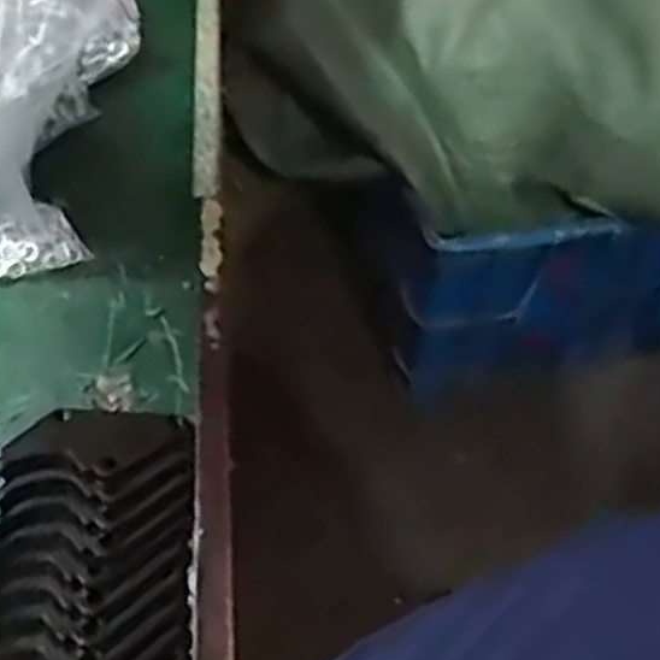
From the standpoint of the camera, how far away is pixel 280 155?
1328 mm

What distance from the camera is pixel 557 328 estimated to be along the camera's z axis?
134.7cm

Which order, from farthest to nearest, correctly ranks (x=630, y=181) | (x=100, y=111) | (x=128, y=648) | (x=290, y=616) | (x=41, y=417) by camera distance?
(x=290, y=616) → (x=630, y=181) → (x=100, y=111) → (x=41, y=417) → (x=128, y=648)

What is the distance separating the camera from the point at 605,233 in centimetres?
128.5

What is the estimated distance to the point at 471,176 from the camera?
48.47 inches

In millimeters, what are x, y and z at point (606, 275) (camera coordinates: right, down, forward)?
(395, -78, 1361)

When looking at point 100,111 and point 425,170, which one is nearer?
point 100,111

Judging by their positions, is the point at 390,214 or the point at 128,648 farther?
the point at 390,214

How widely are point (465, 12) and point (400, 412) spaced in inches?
23.18

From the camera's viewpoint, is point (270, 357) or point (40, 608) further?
point (270, 357)

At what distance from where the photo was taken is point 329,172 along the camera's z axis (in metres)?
1.28

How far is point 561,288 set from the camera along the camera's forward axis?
1.39 m

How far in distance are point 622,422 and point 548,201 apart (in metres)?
0.32

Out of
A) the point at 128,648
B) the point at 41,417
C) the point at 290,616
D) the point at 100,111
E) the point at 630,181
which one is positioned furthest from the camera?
the point at 290,616

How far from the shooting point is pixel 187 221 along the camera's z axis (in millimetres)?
697

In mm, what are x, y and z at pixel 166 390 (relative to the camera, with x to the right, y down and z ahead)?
(-102, 37, 614)

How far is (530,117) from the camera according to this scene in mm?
1115

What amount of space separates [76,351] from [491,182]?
28.38 inches

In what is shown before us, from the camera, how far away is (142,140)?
0.74 m

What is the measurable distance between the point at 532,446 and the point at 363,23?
0.63 m

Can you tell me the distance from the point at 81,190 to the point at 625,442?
88.3 cm

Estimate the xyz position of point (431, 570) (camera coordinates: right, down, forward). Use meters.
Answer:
(0.134, 0.311, 1.292)

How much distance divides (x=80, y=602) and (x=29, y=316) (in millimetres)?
211
